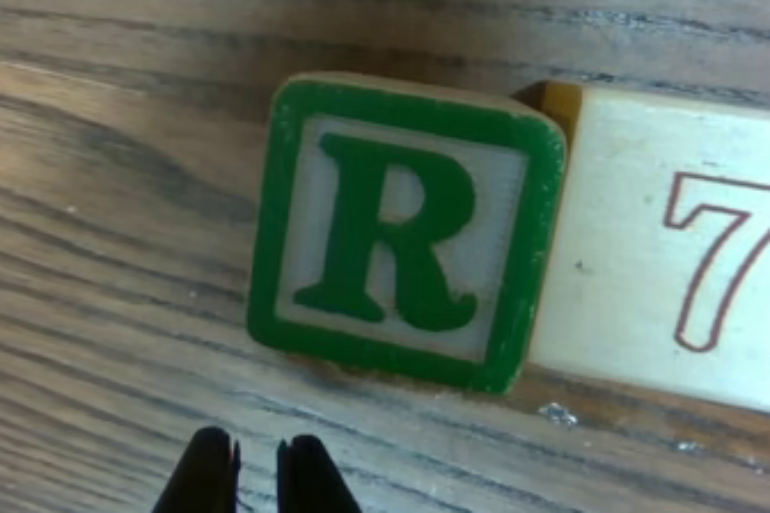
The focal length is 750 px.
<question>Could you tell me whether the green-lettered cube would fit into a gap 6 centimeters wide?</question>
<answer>Yes.</answer>
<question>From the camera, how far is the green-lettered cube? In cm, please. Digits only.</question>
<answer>7.6</answer>
